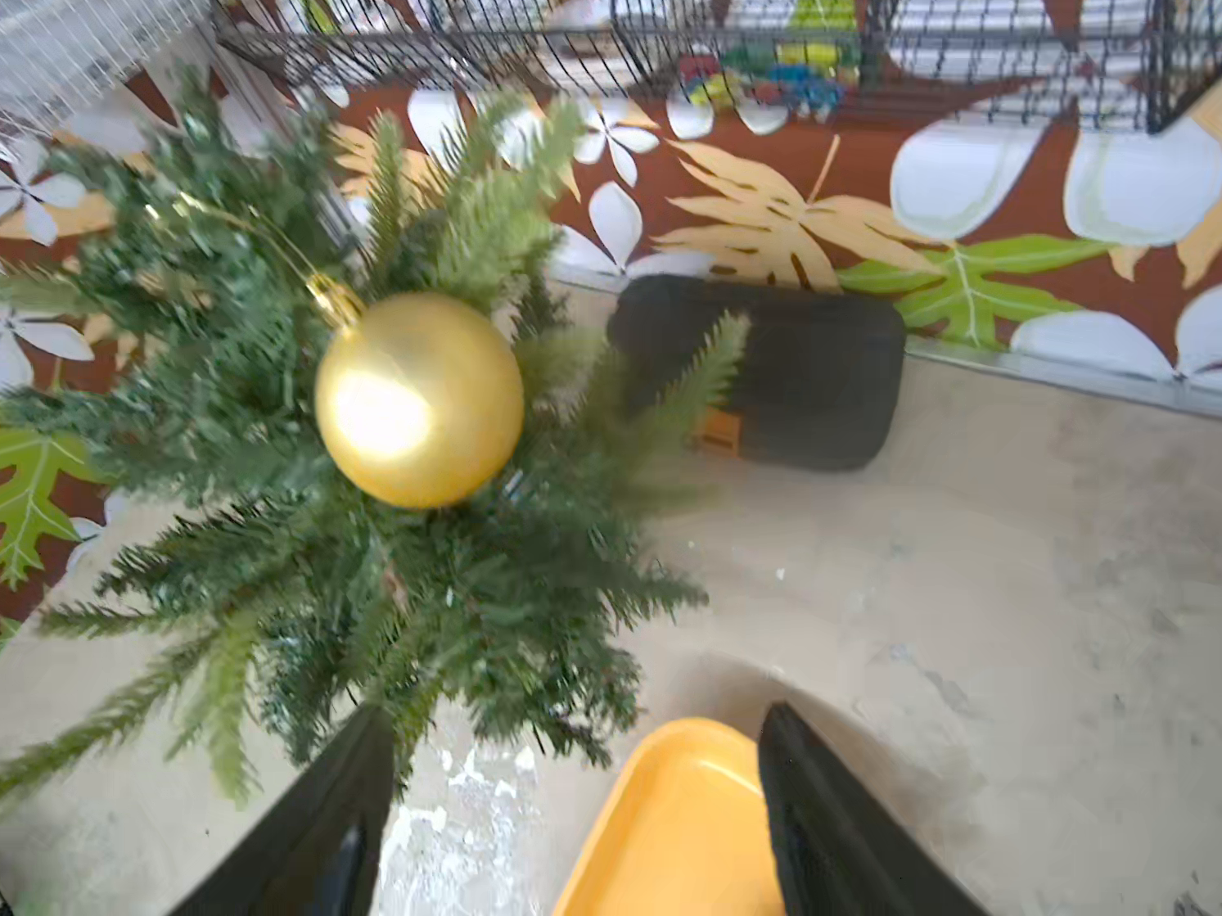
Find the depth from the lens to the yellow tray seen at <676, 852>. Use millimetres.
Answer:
Approximately 355 mm
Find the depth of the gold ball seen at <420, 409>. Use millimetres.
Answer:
Approximately 140 mm
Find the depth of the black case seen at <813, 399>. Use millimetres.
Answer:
Approximately 427 mm
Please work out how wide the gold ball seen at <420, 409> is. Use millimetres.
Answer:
Approximately 55 mm
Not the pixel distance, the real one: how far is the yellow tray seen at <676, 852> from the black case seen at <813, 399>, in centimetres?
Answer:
Approximately 30.9 cm
